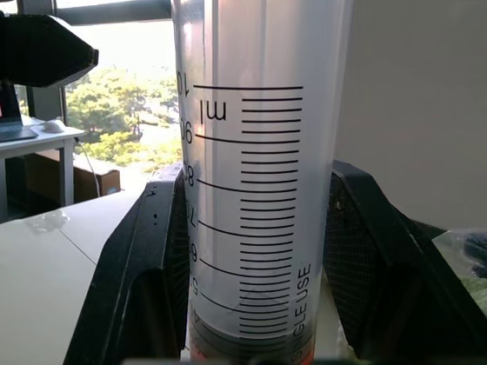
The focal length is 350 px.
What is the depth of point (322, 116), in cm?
6.3
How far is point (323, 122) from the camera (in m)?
0.064
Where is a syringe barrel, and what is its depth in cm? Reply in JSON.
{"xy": [262, 16], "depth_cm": 5.7}
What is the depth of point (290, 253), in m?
0.069
